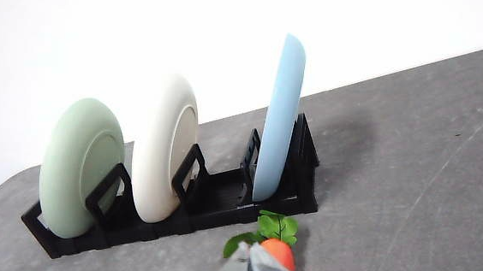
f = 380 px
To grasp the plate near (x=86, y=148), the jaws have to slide left.
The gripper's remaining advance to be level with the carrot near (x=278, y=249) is 7.8 inches.
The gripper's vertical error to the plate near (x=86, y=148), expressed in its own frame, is 2.4 inches down.
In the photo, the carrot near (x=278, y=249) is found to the right of the gripper.
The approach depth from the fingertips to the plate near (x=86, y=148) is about 13.6 inches.
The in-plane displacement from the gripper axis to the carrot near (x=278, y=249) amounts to 1.1 inches to the right and 4.6 inches down.
